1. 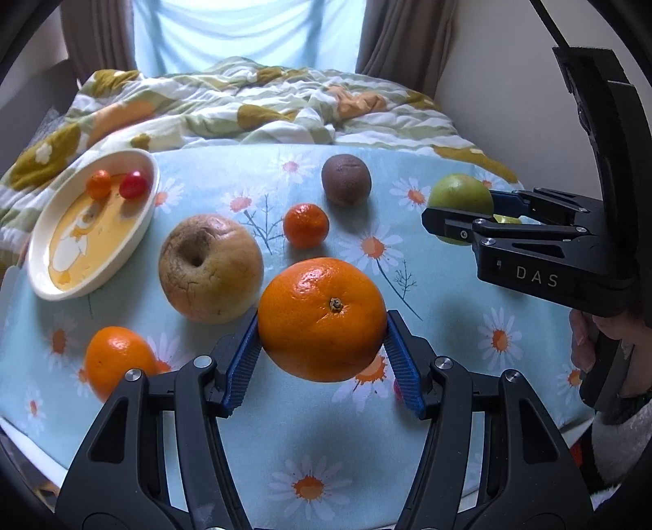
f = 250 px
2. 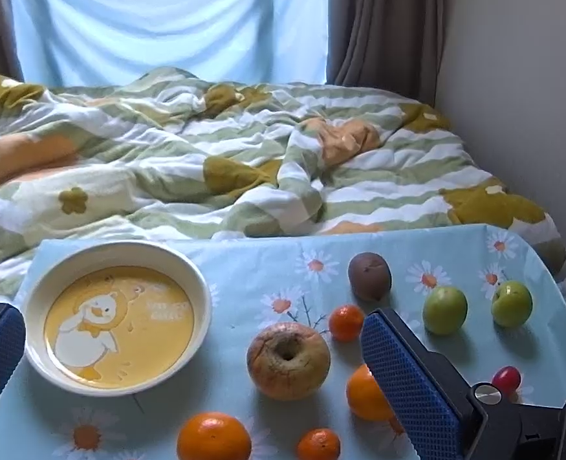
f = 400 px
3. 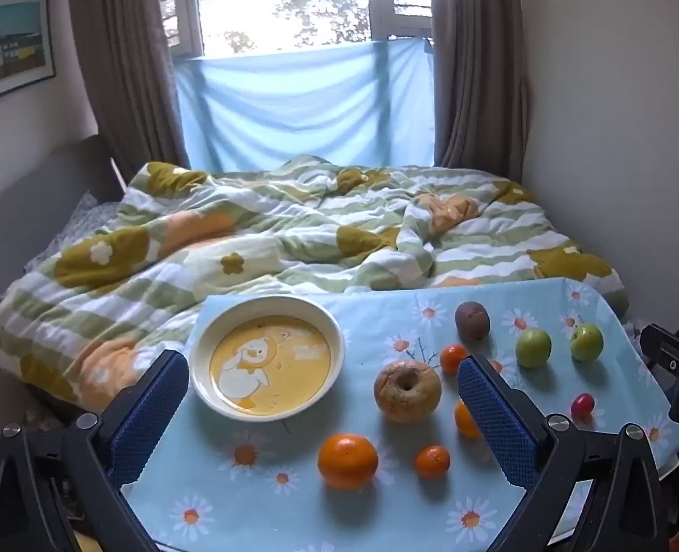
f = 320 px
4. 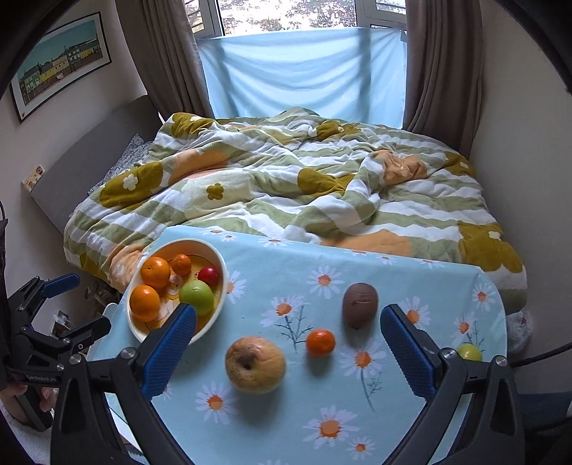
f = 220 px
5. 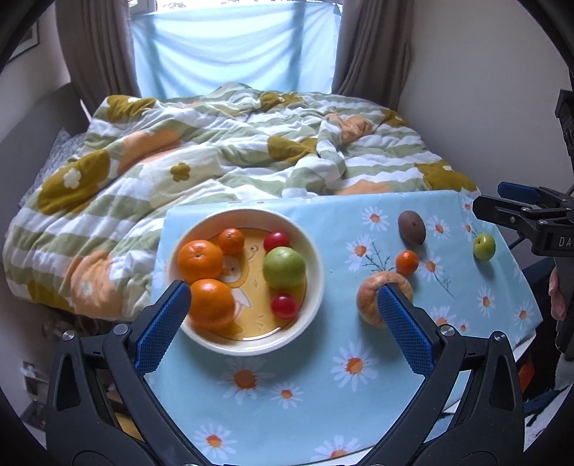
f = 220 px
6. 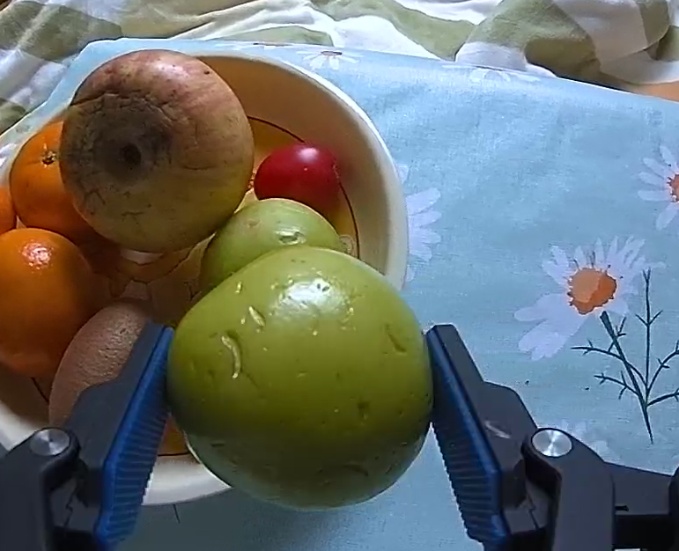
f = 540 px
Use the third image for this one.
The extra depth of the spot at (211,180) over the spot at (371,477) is 781 mm.
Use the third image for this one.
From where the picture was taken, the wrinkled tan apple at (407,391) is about 311 mm away.
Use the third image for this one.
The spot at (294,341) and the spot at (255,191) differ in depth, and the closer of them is the spot at (294,341).
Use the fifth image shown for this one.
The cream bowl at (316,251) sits 281 mm from the camera.
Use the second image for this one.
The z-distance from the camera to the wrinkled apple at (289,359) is 331 mm.
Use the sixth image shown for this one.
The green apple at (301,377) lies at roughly 92 mm from the camera.
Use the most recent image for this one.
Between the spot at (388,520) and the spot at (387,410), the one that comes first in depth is the spot at (387,410).
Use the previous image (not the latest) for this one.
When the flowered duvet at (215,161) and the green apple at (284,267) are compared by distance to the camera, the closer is the green apple.
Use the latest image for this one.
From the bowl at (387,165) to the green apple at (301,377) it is 125 mm.
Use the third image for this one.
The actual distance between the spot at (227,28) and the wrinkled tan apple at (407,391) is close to 1717 mm.
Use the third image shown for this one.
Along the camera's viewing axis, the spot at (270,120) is 1455 mm out.
